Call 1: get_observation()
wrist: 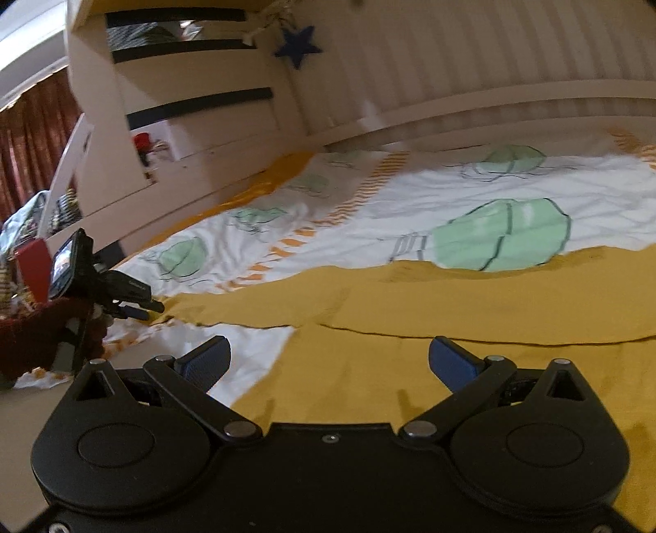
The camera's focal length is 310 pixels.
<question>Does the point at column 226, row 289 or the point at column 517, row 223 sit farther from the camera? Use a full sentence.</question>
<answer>From the camera's viewpoint, the farther of the point at column 226, row 289 and the point at column 517, row 223 is the point at column 226, row 289.</answer>
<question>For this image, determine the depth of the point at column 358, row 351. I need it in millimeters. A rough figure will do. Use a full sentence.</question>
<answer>The camera is separated from the point at column 358, row 351 by 267 millimetres.</answer>
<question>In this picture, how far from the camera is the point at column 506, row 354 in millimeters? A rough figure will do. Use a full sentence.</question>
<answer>The distance from the camera to the point at column 506, row 354 comes out to 196 millimetres.</answer>
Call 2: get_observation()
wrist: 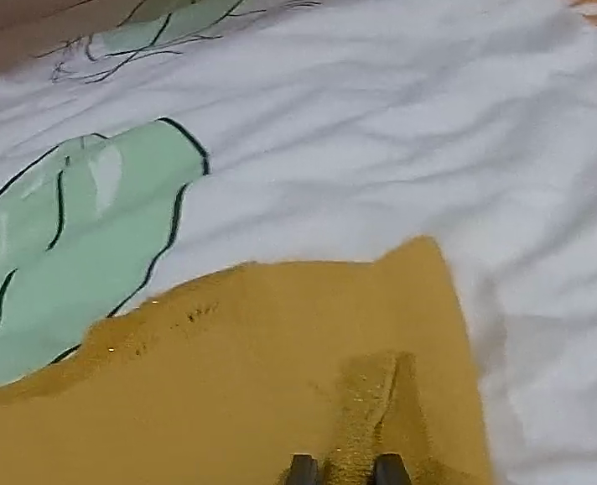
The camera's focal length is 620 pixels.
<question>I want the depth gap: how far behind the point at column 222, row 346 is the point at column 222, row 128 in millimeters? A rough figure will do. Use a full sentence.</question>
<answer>Relative to the point at column 222, row 346, the point at column 222, row 128 is further back by 155 millimetres.</answer>
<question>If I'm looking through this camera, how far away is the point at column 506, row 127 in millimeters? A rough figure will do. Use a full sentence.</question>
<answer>The estimated depth of the point at column 506, row 127 from the camera is 288 millimetres.</answer>
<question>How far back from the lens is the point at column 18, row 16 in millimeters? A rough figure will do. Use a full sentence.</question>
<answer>Relative to the camera, the point at column 18, row 16 sits at a depth of 942 millimetres.</answer>
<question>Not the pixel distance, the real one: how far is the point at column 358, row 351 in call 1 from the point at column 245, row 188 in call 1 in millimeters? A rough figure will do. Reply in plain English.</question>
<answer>Straight-line distance, the point at column 358, row 351 in call 1 to the point at column 245, row 188 in call 1: 976 millimetres.</answer>
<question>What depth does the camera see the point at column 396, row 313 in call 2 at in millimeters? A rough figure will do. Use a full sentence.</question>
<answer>The point at column 396, row 313 in call 2 is at a depth of 185 millimetres.</answer>
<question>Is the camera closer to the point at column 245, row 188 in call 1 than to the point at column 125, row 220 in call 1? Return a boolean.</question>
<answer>false</answer>
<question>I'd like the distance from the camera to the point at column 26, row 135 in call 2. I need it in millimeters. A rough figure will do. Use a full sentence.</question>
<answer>The point at column 26, row 135 in call 2 appears at a camera distance of 500 millimetres.</answer>
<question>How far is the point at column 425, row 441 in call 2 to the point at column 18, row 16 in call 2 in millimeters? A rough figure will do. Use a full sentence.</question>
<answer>A string stretched from the point at column 425, row 441 in call 2 to the point at column 18, row 16 in call 2 would measure 1043 millimetres.</answer>
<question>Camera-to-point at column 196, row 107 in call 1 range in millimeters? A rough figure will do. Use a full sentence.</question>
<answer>The distance between the lens and the point at column 196, row 107 in call 1 is 931 millimetres.</answer>
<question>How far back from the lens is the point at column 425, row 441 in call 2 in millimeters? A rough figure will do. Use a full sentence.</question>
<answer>The range from the camera to the point at column 425, row 441 in call 2 is 146 millimetres.</answer>
